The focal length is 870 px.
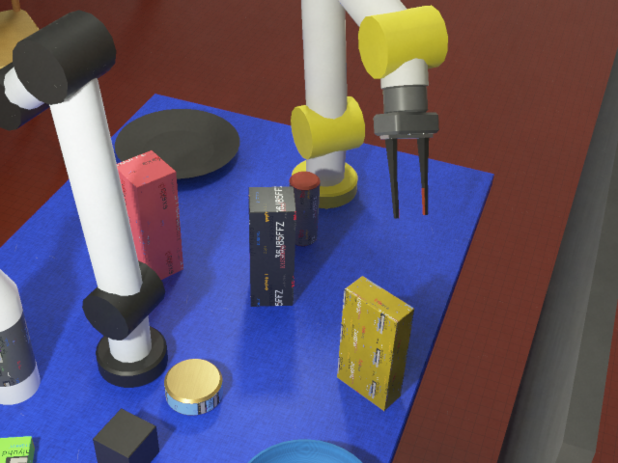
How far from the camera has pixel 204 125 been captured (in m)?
1.831

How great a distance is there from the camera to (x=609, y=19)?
4.440 m

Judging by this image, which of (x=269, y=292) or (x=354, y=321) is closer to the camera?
(x=354, y=321)

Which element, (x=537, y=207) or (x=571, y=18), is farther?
(x=571, y=18)

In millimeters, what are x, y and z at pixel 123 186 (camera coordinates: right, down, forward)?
(-294, -71, 1380)

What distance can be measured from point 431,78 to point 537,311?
1.475 metres

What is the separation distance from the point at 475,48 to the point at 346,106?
276.2cm

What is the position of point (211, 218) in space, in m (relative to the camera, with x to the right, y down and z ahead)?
(-0.180, -0.024, 1.614)

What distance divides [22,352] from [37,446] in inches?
5.20

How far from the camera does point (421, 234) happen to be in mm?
1599

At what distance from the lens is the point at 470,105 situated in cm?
375.4

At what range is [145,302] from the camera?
1.232 metres

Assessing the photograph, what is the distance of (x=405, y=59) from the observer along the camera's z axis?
1.320 metres

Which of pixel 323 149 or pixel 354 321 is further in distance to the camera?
pixel 323 149

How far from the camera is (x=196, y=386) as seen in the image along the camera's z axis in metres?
1.264

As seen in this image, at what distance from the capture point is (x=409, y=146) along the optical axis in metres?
3.500

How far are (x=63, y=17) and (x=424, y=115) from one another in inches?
22.84
